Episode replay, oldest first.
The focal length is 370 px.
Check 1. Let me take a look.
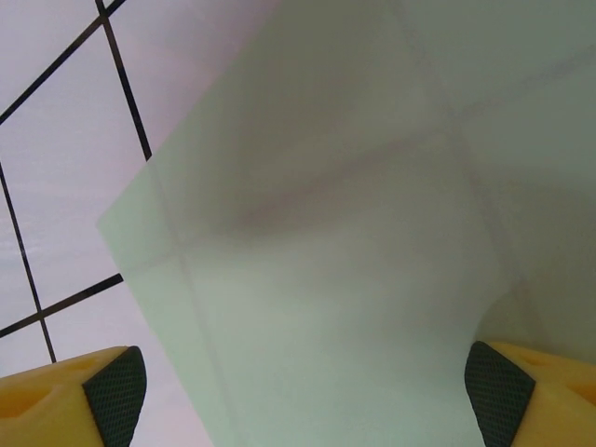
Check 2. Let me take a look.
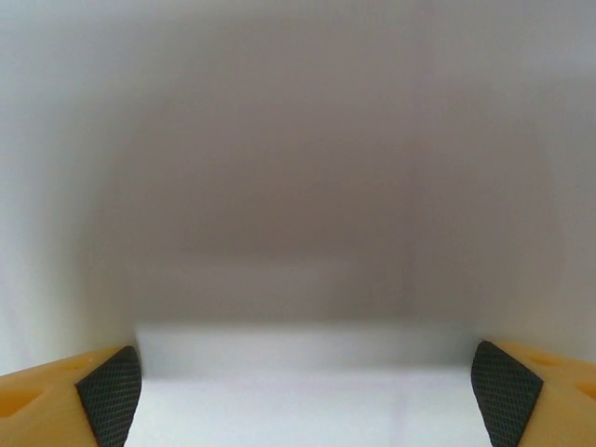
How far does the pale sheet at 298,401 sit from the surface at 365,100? about 8.0 centimeters
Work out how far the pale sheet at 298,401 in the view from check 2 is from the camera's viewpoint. about 10.1 centimeters
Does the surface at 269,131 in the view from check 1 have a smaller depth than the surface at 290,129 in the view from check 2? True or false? false
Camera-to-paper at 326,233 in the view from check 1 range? about 10.8 centimeters
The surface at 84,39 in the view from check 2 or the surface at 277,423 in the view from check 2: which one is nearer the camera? the surface at 84,39 in the view from check 2
